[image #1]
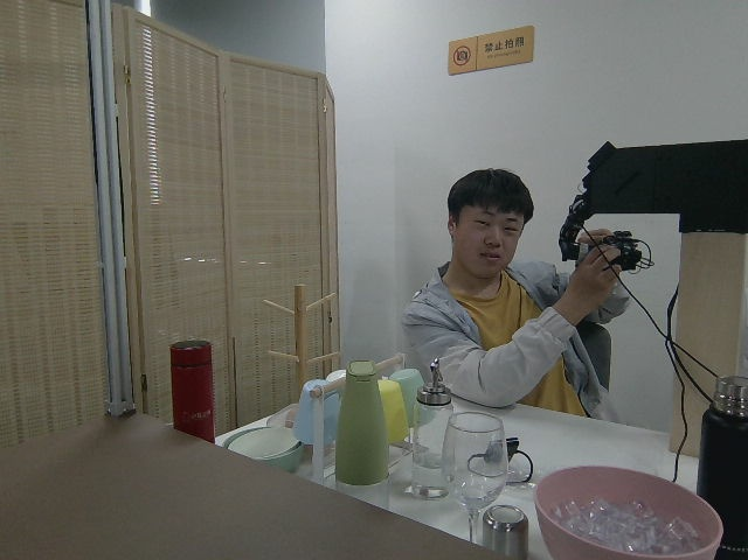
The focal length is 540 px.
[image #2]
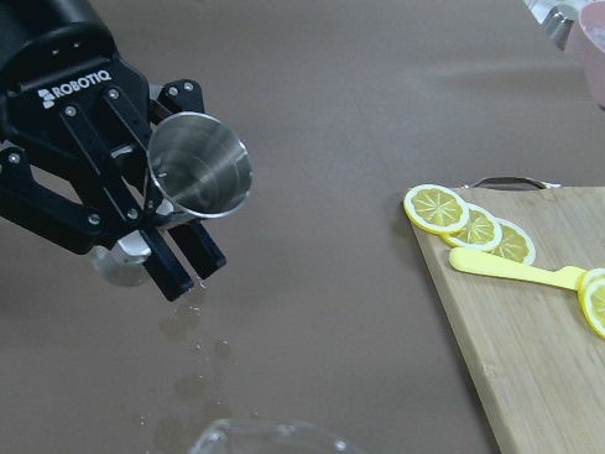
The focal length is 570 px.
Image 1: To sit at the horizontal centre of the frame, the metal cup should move left.
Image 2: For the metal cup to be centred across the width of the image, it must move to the right.
